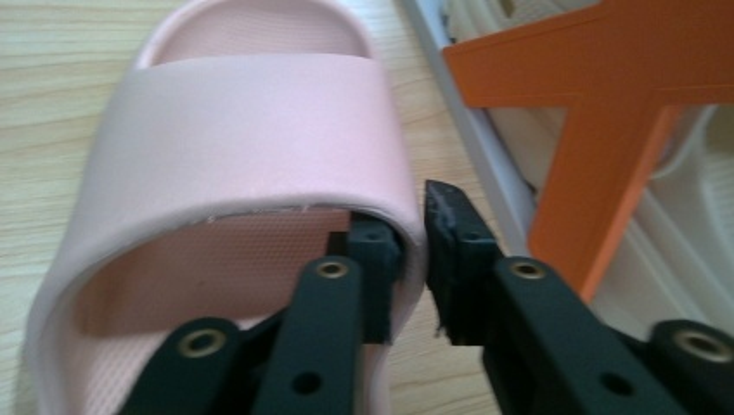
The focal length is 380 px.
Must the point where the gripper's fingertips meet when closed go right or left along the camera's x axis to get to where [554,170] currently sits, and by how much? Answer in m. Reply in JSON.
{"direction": "right", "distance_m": 0.061}

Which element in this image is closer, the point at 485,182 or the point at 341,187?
the point at 341,187

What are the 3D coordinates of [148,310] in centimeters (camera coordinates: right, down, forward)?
(-6.4, 3.1, 11.0)

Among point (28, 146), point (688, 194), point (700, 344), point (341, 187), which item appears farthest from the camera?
point (28, 146)

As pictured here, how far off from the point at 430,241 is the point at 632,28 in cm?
8.7

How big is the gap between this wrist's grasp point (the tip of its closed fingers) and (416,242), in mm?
22

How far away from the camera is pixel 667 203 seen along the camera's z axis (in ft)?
0.404

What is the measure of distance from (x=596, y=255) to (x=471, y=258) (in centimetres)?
7.9

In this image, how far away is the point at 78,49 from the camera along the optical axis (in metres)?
0.161

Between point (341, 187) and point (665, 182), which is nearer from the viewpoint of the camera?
point (341, 187)

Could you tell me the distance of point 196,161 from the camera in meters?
0.078

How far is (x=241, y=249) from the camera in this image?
134mm

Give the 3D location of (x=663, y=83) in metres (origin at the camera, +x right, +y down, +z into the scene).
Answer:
(0.082, -0.034, 0.102)

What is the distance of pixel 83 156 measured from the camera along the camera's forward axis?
0.472 feet

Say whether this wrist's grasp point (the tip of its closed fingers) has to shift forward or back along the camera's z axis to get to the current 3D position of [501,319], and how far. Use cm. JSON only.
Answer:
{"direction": "back", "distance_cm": 4.2}

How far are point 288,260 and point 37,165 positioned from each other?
10.0cm

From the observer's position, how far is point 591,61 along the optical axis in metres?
0.120

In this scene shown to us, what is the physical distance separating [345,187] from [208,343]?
3.9cm

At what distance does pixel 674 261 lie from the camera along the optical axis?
0.403 feet

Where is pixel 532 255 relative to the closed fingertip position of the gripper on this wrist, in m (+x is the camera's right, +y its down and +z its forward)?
(0.060, 0.014, 0.046)

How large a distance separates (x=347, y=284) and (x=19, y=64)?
0.177 m

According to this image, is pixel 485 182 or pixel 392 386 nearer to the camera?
pixel 392 386

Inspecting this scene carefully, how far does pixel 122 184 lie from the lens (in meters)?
0.078

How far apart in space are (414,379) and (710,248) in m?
0.107

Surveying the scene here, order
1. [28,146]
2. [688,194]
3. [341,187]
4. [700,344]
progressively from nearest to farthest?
[700,344] < [341,187] < [688,194] < [28,146]

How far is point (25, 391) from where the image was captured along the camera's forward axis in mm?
112

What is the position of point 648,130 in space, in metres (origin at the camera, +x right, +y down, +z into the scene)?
(0.082, -0.022, 0.108)
